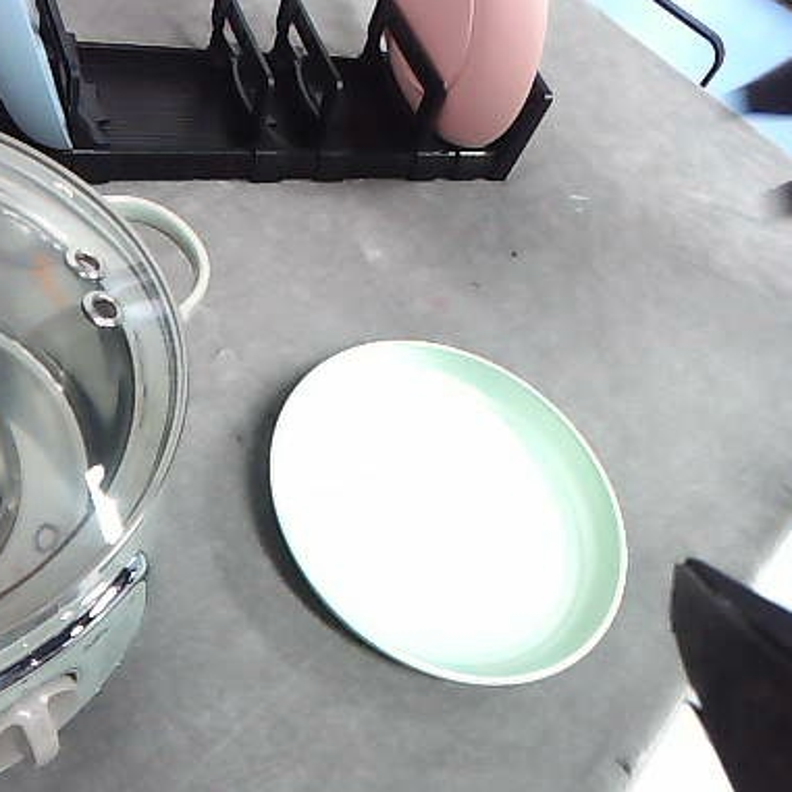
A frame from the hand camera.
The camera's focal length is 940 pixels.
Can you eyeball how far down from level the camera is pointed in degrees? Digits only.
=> 48
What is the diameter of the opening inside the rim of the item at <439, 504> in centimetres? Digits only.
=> 20.0
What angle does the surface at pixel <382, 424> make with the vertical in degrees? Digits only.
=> 88
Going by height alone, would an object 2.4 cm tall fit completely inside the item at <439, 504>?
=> no
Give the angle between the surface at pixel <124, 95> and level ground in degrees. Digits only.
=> 0
